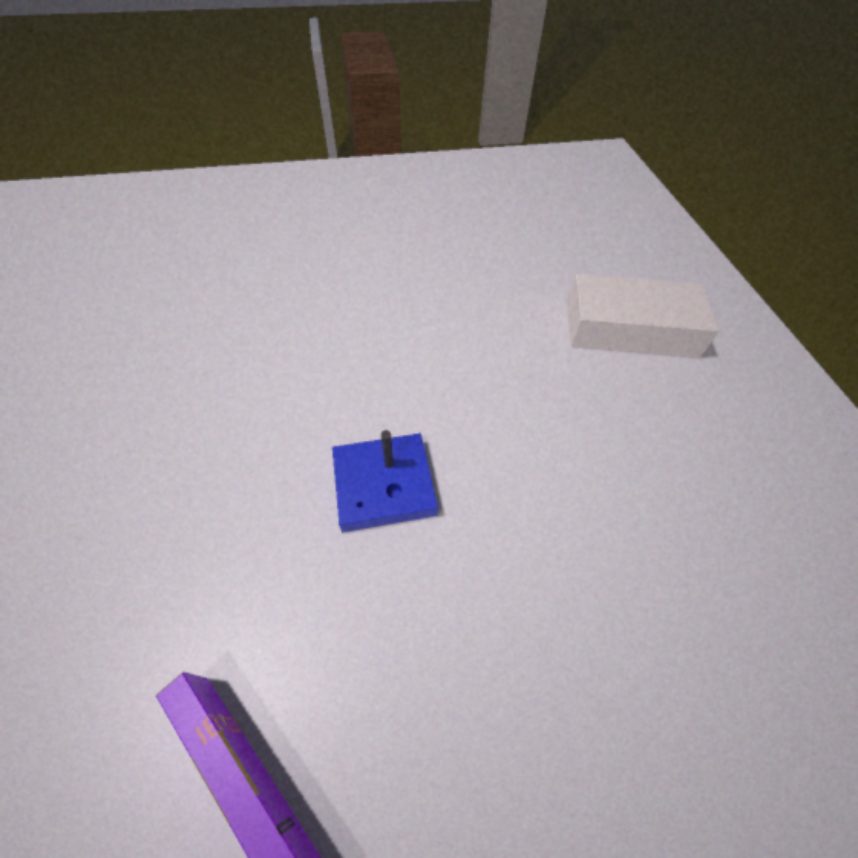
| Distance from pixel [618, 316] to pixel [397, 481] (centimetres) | 21.8 centimeters |
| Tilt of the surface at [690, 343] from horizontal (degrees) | 90 degrees |
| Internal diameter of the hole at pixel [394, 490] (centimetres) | 1.0 centimeters |
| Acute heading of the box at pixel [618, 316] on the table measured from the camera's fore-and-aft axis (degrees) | 85 degrees |
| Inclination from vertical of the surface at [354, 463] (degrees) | 90 degrees |
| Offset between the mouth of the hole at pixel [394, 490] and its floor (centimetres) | 0.9 centimeters |
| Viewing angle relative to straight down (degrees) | 34 degrees |
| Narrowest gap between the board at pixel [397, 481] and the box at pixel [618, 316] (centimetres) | 15.6 centimeters |
